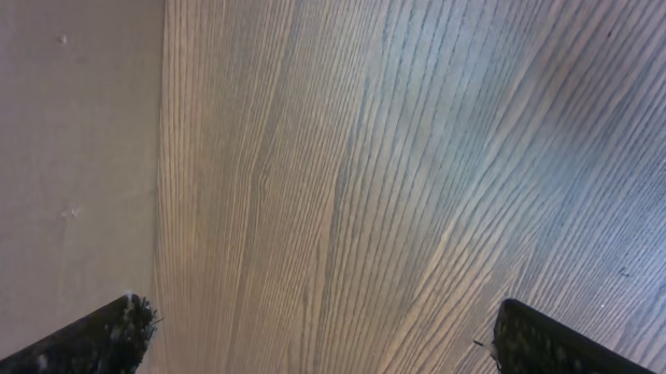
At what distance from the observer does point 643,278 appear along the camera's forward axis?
0.283 meters

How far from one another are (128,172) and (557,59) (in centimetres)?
47.8

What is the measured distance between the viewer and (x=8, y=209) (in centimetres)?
33.5

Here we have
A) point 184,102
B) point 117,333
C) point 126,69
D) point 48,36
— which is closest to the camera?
point 117,333

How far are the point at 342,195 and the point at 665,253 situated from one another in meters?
0.270

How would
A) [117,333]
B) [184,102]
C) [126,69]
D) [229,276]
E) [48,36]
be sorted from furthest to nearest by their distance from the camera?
1. [229,276]
2. [184,102]
3. [126,69]
4. [48,36]
5. [117,333]

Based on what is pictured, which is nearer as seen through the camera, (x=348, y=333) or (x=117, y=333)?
(x=117, y=333)

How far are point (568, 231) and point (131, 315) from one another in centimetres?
32.5

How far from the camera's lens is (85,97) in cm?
36.1

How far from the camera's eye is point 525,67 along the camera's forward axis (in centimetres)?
27.3

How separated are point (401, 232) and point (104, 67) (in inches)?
14.19

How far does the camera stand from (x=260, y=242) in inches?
17.36

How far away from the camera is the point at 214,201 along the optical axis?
45.4cm

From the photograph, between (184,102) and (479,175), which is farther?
(184,102)

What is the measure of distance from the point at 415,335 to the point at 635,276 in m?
0.207

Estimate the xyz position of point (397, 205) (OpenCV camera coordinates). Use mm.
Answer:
(65, 19, 351)

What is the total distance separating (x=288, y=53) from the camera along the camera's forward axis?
350mm

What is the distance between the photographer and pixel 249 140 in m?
0.402

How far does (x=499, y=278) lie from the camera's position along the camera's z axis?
331mm

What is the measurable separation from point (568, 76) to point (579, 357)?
0.263m

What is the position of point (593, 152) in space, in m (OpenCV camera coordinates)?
(0.202, -0.027, 0.271)

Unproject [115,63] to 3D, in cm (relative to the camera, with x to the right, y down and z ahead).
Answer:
(-23.8, -13.5, 37.6)

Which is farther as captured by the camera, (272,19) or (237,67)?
(237,67)
